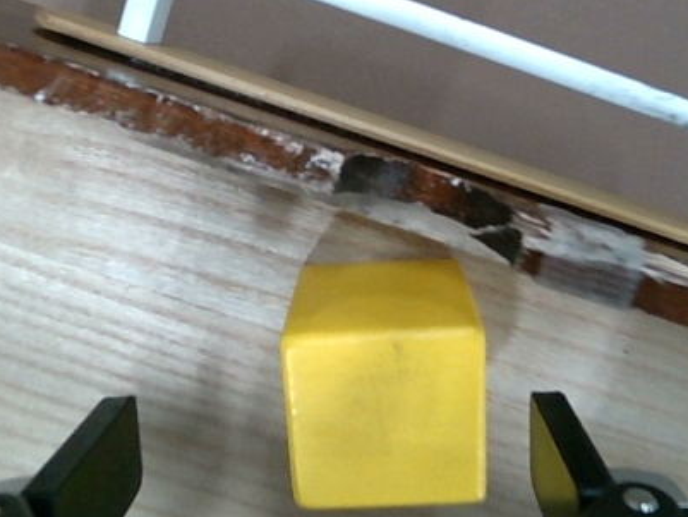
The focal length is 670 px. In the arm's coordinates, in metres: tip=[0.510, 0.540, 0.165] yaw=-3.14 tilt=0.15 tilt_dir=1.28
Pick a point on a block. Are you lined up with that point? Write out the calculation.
Block: pixel (385, 383)
Spot straight below the gripper: (336, 406)
Gap right in the picture ≈ 0.013 m
Gap up in the picture ≈ 0.010 m
Picture right, in the arm's axes = (cos(yaw), sin(yaw)) = (cos(-3.14), sin(-3.14)) = (-1.000, -0.002)
Picture up, in the arm's axes = (-sin(yaw), cos(yaw)) = (0.002, -1.000)
Move = gap right × picture right + gap up × picture up = 0.013 × (-1.000, -0.002) + 0.010 × (0.002, -1.000) = (-0.013, -0.010) m
Goal = tip + move = (0.510, 0.540) + (-0.013, -0.010) = (0.497, 0.530) m
Distance to move = √((-0.013)² + (-0.010)²) = 0.016 m
Lined up (within 0.02 m)? 0.016 < 0.02, so yes
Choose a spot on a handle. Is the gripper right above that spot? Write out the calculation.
Handle: pixel (462, 42)
Spot straight below the gripper: (336, 406)
Gap right in the picture ≈ 0.031 m
Gap up in the picture ≈ 0.087 m
Picture right, in the arm's axes = (cos(yaw), sin(yaw)) = (cos(-3.14), sin(-3.14)) = (-1.000, -0.002)
Picture up, in the arm's axes = (-sin(yaw), cos(yaw)) = (0.002, -1.000)
Move = gap right × picture right + gap up × picture up = 0.031 × (-1.000, -0.002) + 0.087 × (0.002, -1.000) = (-0.031, -0.087) m
Goal = tip + move = (0.510, 0.540) + (-0.031, -0.087) = (0.479, 0.453) m
Distance to move = √((-0.031)² + (-0.087)²) = 0.092 m
Lined up (within 0.02 m)? 0.092 ≥ 0.02, so no
